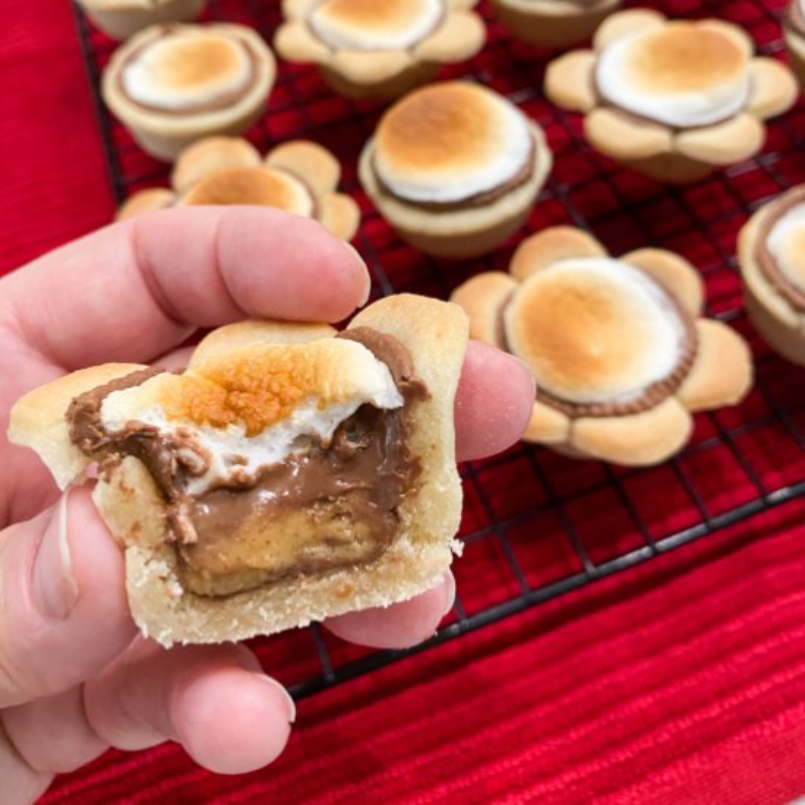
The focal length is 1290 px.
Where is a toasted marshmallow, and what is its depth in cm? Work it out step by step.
Location: (256, 406)
Edges: (110, 429), (391, 376)
Span in the image = sqrt((391 - 110)**2 + (429 - 376)**2) = 286 px
Physical span ~ 3.8 cm
Depth = focal length * physical span / span in the image = 1290 * 3.8 / 286 = 17.1 cm
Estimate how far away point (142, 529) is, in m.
0.17
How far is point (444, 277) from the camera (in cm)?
32.0
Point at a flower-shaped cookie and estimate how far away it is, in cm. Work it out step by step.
Location: (608, 344)
Edges: (479, 274), (731, 403)
Span in the image = sqrt((731 - 479)**2 + (403 - 274)**2) = 283 px
Physical span ~ 5.7 cm
Depth = focal length * physical span / span in the image = 1290 * 5.7 / 283 = 26.0 cm
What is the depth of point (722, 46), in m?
0.31
